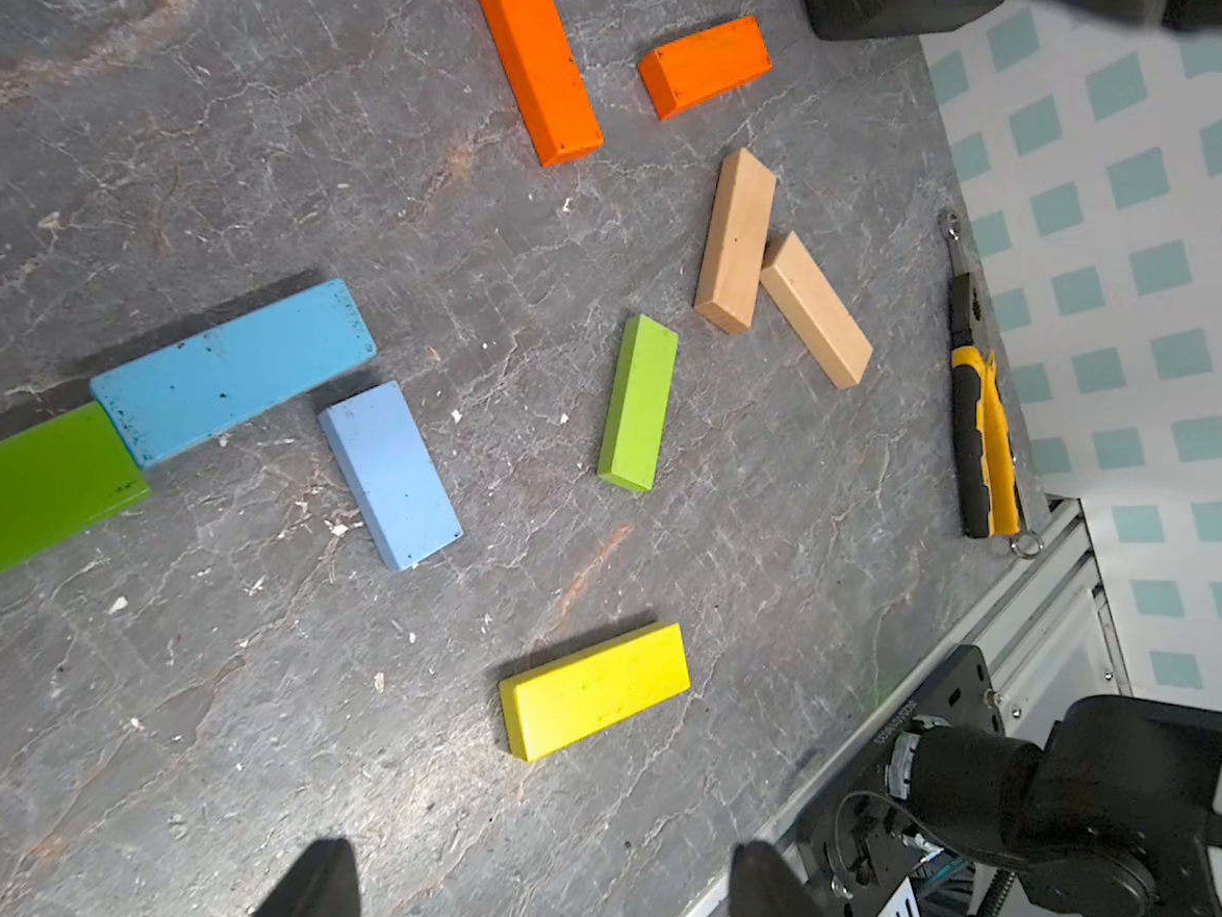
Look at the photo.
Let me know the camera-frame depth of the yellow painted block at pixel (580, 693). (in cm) 28.3
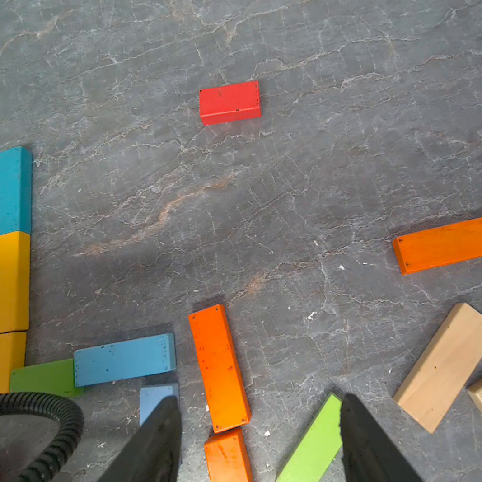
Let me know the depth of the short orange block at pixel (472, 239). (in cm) 24.3
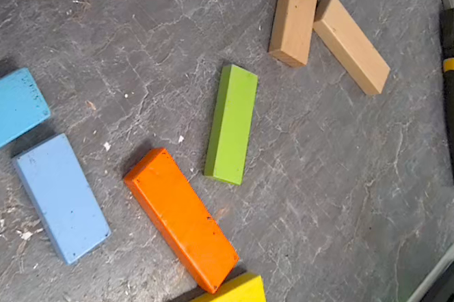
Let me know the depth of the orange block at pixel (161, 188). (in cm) 27.7
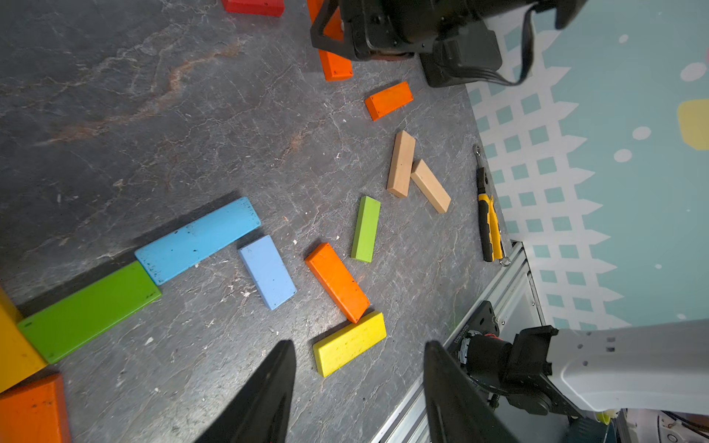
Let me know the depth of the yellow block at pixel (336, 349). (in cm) 25.8
